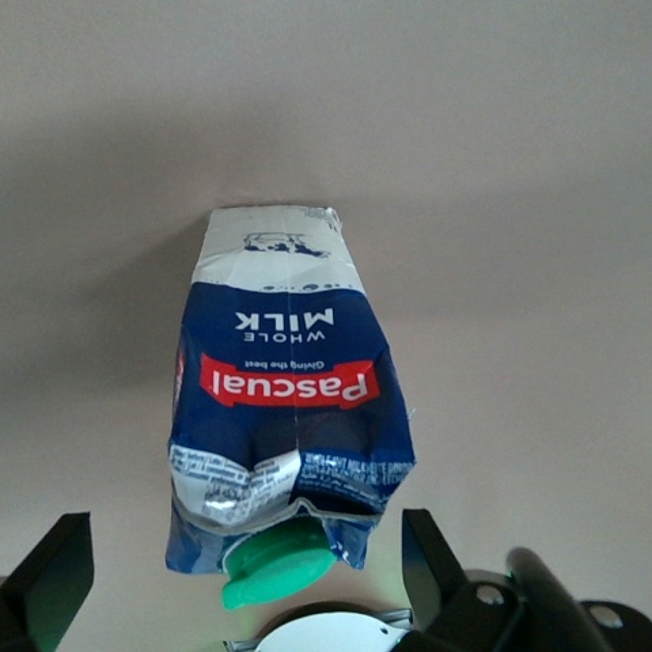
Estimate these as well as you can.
1. Before approaching the green cap, how far must I move horizontally and vertically to be lined up in centimetres?
right 1.2; down 0.1
